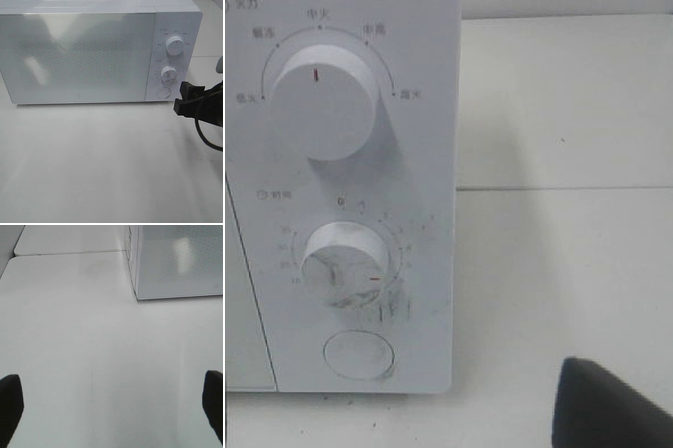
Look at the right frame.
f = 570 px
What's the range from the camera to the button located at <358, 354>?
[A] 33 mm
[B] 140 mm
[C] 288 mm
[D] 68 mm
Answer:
[C]
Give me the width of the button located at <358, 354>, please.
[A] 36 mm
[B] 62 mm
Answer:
[A]
